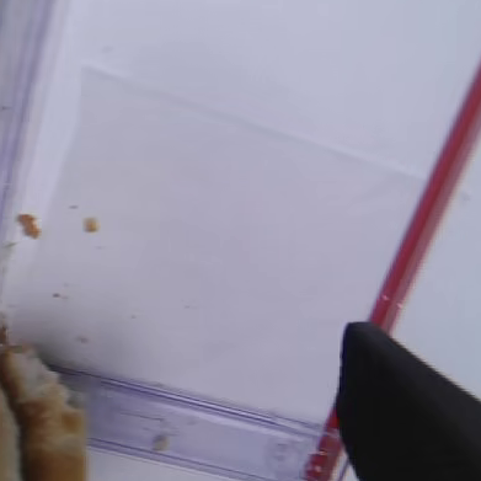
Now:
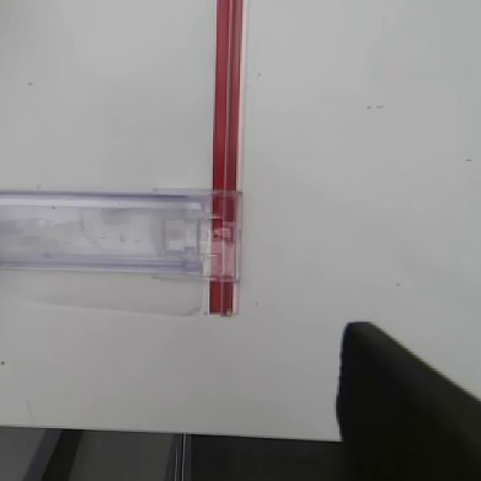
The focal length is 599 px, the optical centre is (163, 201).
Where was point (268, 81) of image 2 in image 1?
out of view
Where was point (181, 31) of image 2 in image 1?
out of view
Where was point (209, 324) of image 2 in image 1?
out of view
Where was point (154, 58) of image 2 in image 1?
out of view
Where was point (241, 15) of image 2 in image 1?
out of view
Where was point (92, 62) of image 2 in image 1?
out of view
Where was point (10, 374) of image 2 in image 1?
out of view
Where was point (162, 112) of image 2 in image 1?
out of view
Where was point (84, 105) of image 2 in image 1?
out of view
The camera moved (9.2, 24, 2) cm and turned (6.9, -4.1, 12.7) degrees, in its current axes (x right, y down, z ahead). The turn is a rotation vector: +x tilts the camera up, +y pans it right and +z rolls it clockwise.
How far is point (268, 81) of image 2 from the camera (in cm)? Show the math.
In image 1: out of view, so can't triangulate
Estimated depth: about 23.9 cm
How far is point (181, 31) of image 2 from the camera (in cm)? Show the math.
In image 1: out of view, so can't triangulate
Estimated depth: about 23.7 cm
